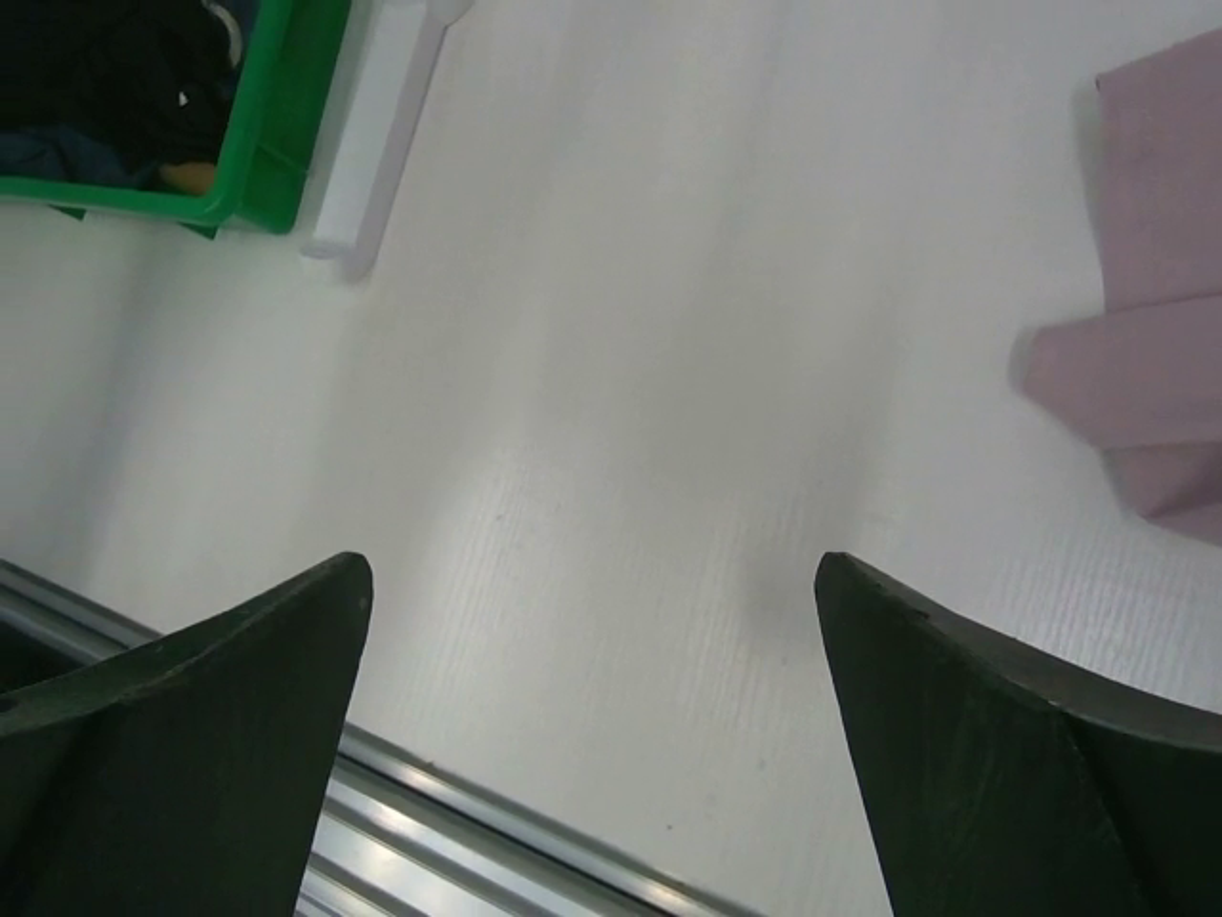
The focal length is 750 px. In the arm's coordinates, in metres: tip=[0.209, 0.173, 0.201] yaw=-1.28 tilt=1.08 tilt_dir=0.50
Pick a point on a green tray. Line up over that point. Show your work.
Green tray: pixel (298, 33)
Spot straight below the gripper: (753, 581)
Error right in the image ≈ -0.233 m
Error up in the image ≈ 0.296 m
Image right, in the arm's axes = (cos(yaw), sin(yaw)) = (cos(-1.28), sin(-1.28)) = (0.287, -0.958)
Image up, in the arm's axes = (-sin(yaw), cos(yaw)) = (0.958, 0.287)
Move = error right · image right + error up · image up = -0.233 · (0.287, -0.958) + 0.296 · (0.958, 0.287) = (0.217, 0.308) m
New position = tip + move = (0.209, 0.173) + (0.217, 0.308) = (0.426, 0.481) m
Length of the move = √(0.217² + 0.308²) = 0.377 m
Lined up already (within 0.02 m)? 0.377 ≥ 0.02, so no
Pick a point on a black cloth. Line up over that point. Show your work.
Black cloth: pixel (128, 71)
Spot straight below the gripper: (753, 581)
Error right in the image ≈ -0.329 m
Error up in the image ≈ 0.280 m
Image right, in the arm's axes = (cos(yaw), sin(yaw)) = (cos(-1.28), sin(-1.28)) = (0.287, -0.958)
Image up, in the arm's axes = (-sin(yaw), cos(yaw)) = (0.958, 0.287)
Move = error right · image right + error up · image up = -0.329 · (0.287, -0.958) + 0.280 · (0.958, 0.287) = (0.174, 0.396) m
New position = tip + move = (0.209, 0.173) + (0.174, 0.396) = (0.383, 0.569) m
Length of the move = √(0.174² + 0.396²) = 0.433 m
Lined up already (within 0.02 m)? 0.433 ≥ 0.02, so no
